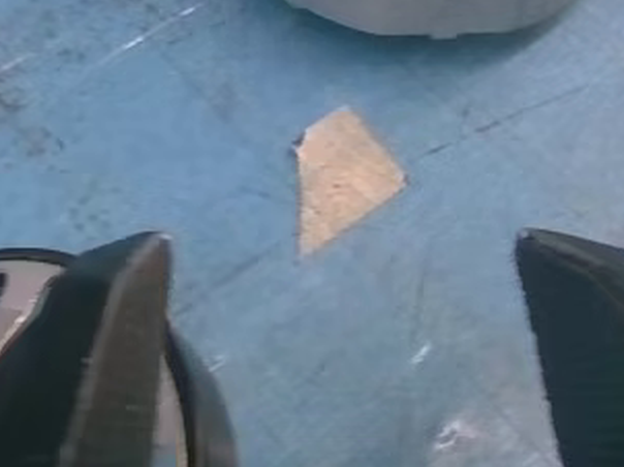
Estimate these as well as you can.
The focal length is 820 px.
For this image, determine the depth of point [317, 143]. The estimated depth of point [317, 143] from the camera is 17.5 centimetres.
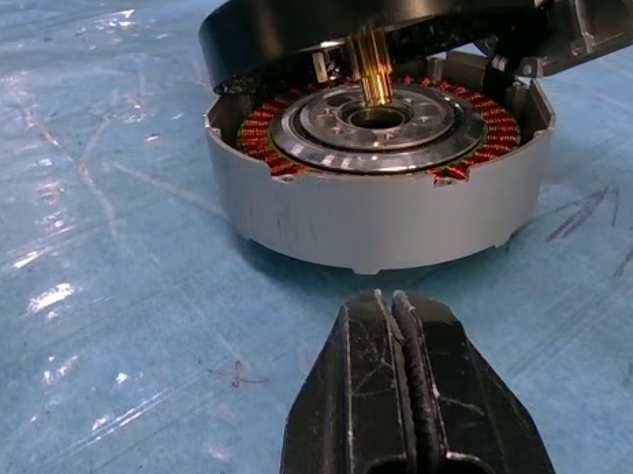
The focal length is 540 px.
For this image, determine the depth of point [47, 272]. The estimated depth of point [47, 272] from the camera is 14.4 centimetres.
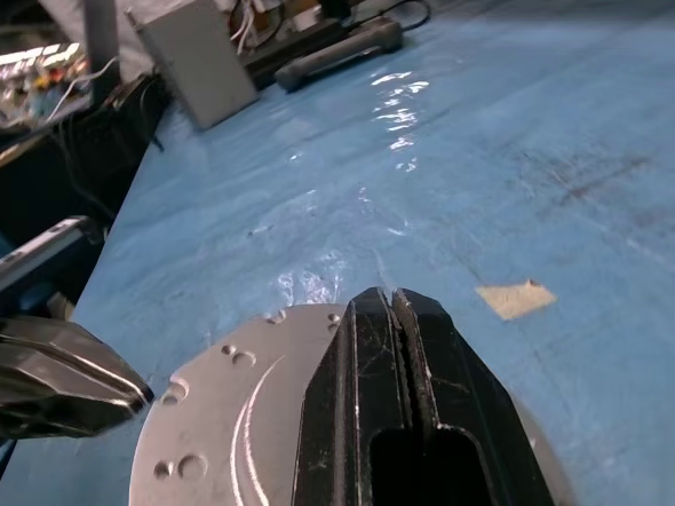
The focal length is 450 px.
For this image, determine the depth of the lid located at [236, 426]. The estimated depth of the lid located at [236, 426] from the camera is 10.3 centimetres.
